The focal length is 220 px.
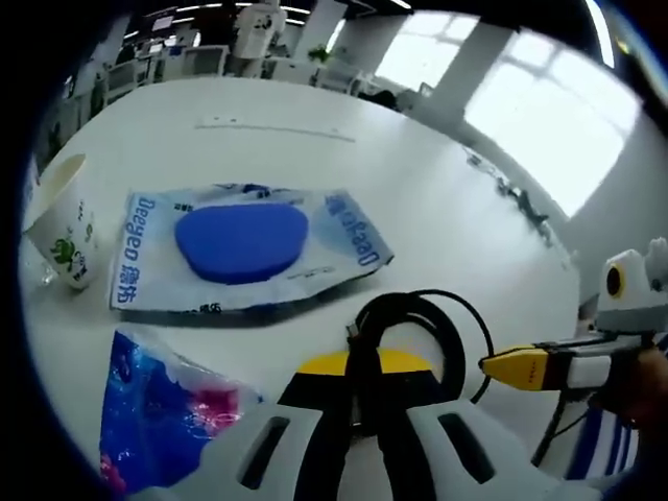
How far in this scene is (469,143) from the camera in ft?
6.578

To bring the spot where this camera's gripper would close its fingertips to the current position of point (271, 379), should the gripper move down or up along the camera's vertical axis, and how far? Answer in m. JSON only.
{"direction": "down", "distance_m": 0.021}

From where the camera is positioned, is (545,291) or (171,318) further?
(545,291)

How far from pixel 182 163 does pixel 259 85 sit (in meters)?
0.558

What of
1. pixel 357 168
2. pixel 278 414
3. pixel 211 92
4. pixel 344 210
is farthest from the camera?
pixel 211 92

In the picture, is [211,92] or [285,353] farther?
[211,92]

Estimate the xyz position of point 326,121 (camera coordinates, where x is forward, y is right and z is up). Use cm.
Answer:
(41.2, -6.6, 29.2)

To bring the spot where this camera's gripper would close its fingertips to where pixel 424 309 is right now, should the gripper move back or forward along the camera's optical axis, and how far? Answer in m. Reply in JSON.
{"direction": "forward", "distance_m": 0.051}

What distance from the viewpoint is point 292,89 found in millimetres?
557

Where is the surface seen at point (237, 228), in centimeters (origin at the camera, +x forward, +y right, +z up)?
(14.9, -9.0, 2.2)

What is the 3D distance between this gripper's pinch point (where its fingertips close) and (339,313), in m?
0.033

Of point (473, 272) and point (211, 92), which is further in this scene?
point (211, 92)

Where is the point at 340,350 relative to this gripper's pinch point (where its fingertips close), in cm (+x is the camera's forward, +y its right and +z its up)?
(1.3, -0.8, -1.1)

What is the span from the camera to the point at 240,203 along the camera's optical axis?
17.1cm

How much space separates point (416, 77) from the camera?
236.9cm

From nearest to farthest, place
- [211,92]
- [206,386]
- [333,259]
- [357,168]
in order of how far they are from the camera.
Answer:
1. [206,386]
2. [333,259]
3. [357,168]
4. [211,92]

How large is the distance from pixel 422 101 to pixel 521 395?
1437 mm

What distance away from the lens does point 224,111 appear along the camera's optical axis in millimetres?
302

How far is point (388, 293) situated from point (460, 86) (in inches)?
116.95

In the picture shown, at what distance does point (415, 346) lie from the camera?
0.160m

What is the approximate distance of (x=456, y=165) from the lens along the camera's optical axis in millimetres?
624

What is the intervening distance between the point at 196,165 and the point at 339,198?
0.575ft

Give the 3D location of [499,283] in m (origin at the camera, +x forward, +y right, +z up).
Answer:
(0.274, 0.208, -0.039)

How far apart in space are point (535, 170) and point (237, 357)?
2409mm

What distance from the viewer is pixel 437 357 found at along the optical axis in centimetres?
16.0

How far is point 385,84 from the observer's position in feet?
8.799

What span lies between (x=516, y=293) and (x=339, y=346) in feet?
0.982
